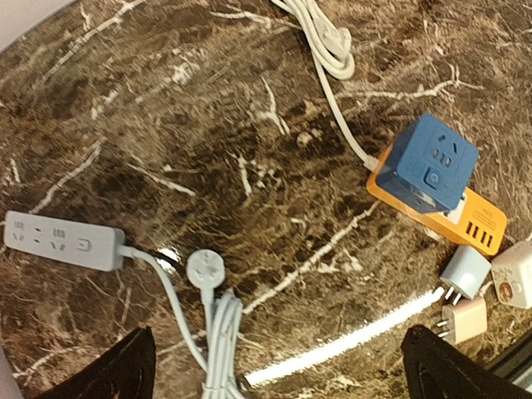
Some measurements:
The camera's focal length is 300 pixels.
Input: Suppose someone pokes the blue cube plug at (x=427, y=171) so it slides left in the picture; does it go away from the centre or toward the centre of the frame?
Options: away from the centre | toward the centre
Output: toward the centre
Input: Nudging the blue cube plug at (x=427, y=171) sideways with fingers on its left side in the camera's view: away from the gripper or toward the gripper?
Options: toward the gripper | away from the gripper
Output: away from the gripper
